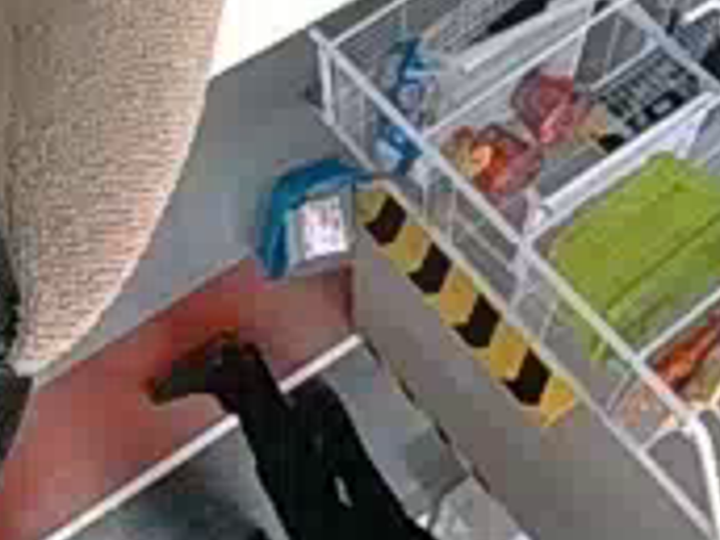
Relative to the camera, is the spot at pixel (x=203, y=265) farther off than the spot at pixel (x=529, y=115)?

yes

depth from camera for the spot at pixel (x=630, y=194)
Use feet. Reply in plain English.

The spot at pixel (x=630, y=194) sits about 5.4 ft away.

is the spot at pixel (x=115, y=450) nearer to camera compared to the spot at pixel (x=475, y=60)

no

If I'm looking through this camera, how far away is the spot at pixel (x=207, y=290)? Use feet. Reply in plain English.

It's 7.7 ft away.

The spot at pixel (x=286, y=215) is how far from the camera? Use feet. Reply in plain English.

Looks like 7.2 ft.

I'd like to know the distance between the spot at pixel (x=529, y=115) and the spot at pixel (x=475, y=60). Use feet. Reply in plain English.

Estimated: 1.3 ft.

